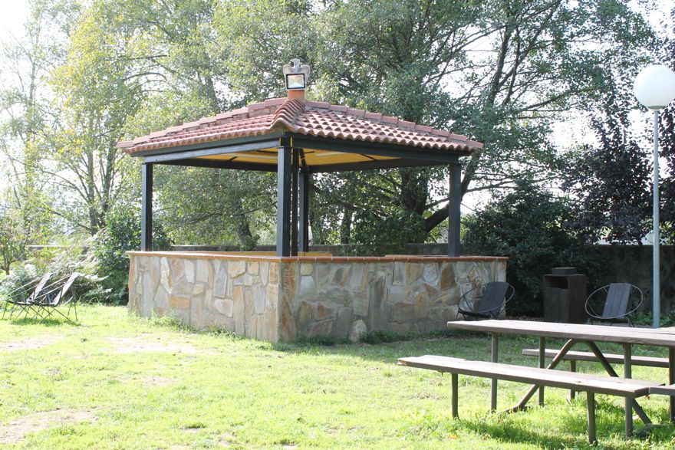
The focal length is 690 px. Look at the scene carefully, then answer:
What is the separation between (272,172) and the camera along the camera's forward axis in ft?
46.0

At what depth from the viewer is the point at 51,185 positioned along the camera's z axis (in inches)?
982

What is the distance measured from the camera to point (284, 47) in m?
15.4

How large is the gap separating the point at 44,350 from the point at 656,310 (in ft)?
25.1

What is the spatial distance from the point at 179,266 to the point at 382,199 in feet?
22.5

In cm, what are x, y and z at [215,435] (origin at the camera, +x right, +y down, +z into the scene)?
(-82, 143, 464)

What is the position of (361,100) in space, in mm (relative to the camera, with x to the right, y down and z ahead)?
(503, -2601, 14258)

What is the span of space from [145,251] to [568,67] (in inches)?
368

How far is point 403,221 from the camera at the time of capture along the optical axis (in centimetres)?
1438

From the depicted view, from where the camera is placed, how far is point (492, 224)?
13.5m

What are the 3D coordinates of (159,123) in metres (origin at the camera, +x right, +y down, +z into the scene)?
(-4.42, -2.53, 16.98)

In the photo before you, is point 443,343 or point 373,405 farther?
point 443,343

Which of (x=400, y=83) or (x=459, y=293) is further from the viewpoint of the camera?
(x=400, y=83)

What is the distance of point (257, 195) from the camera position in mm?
16516

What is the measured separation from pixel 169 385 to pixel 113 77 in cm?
1830

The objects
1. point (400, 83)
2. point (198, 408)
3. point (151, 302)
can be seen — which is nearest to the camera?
point (198, 408)

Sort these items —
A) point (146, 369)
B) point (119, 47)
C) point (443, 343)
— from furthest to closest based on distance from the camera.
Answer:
point (119, 47) > point (443, 343) > point (146, 369)

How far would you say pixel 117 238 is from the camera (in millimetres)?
15117

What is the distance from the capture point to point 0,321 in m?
10.9

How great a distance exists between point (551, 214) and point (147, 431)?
1009cm

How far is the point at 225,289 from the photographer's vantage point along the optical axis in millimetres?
9727

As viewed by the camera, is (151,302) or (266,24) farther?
(266,24)

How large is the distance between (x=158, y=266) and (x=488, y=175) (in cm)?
780
